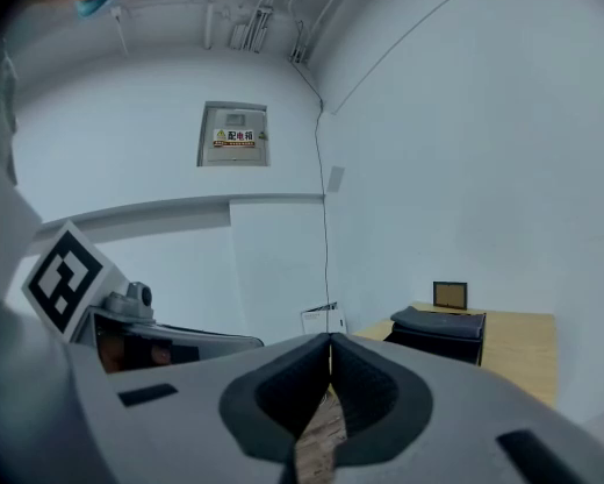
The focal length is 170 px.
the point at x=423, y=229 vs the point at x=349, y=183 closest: the point at x=423, y=229
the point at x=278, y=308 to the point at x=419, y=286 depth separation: 38.0 cm
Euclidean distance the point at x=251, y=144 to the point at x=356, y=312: 139.3 cm
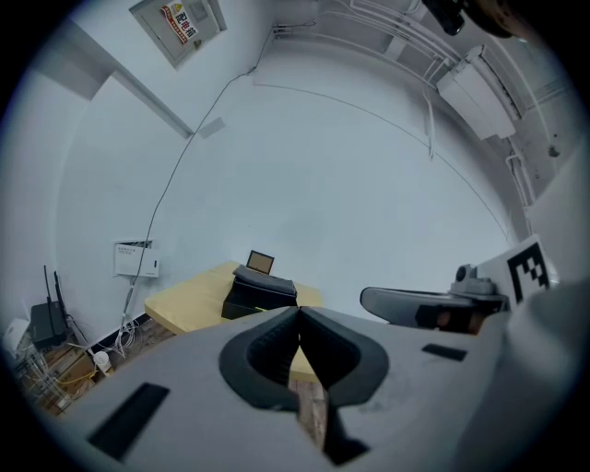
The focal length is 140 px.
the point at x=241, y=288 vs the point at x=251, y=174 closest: the point at x=241, y=288
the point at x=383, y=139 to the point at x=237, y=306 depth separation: 47.4 cm
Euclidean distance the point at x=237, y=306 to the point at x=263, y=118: 112.7 cm
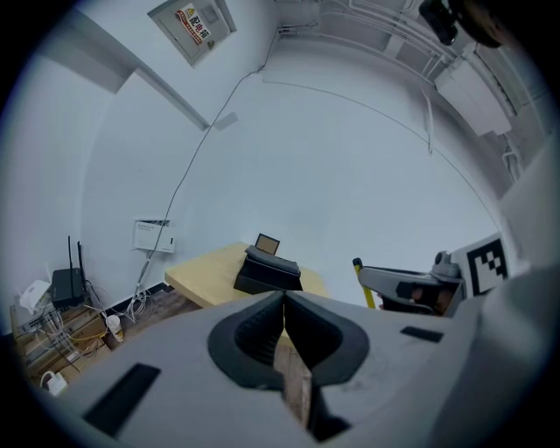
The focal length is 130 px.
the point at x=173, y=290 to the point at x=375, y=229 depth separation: 16.4 cm
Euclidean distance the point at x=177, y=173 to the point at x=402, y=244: 173.5 cm
